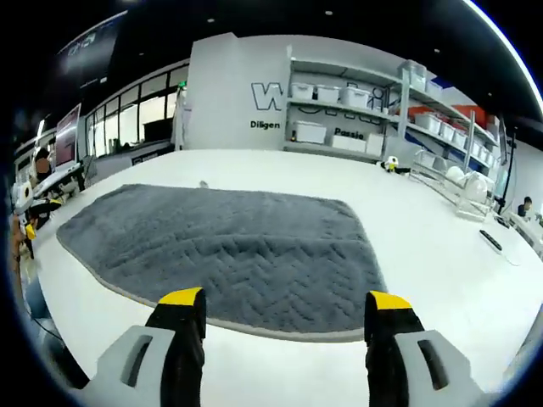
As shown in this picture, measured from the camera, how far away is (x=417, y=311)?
145 mm

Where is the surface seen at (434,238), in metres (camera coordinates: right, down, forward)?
(0.334, 0.059, 0.285)

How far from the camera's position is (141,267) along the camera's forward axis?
175 millimetres

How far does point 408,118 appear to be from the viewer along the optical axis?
203.4cm

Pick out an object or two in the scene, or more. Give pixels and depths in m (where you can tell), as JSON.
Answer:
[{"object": "towel", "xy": [229, 246], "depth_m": 0.232}, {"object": "wire rack", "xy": [458, 182]}]

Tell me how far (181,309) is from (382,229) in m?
0.35

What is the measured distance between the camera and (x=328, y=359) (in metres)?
0.11

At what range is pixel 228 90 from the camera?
2242 mm

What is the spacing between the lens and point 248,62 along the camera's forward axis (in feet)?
6.66

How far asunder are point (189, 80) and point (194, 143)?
3.688ft

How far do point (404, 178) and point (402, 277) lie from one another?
2.621ft

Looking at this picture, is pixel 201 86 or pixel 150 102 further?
pixel 150 102

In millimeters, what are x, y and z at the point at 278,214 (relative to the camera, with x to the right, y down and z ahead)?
(-5, 4, 325)

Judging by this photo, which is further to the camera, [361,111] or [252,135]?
[252,135]

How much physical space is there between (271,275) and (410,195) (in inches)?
23.57

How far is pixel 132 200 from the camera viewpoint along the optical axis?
0.34 meters

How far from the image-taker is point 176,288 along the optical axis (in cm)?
16.1

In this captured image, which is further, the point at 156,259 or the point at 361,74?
the point at 361,74
